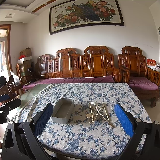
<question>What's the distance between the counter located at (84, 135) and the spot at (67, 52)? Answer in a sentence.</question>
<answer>I get 1.65 metres.</answer>
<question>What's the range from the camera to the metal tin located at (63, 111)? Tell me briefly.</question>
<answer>Roughly 0.51 metres.</answer>
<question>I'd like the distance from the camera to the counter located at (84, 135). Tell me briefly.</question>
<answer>Close to 0.31 metres.</answer>
